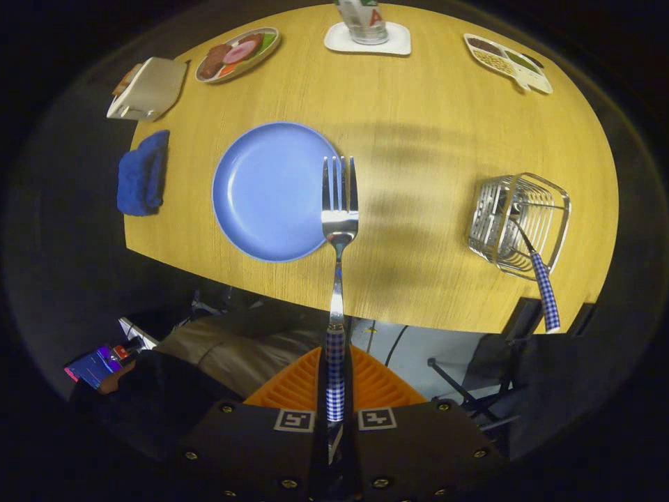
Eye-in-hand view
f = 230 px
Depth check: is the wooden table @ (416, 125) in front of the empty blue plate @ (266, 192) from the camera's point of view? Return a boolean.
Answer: True
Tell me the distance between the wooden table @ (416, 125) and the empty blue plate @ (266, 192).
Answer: About 0.231 meters
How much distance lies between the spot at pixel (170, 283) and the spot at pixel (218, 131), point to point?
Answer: About 1.156 meters
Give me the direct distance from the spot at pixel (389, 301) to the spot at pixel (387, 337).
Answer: About 0.994 meters
